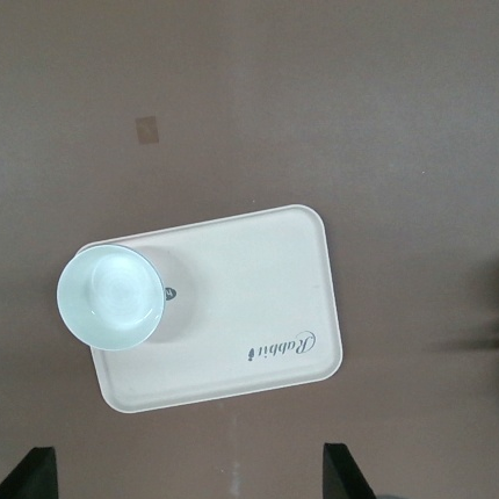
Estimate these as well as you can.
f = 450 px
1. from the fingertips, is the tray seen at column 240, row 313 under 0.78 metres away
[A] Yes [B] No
[A]
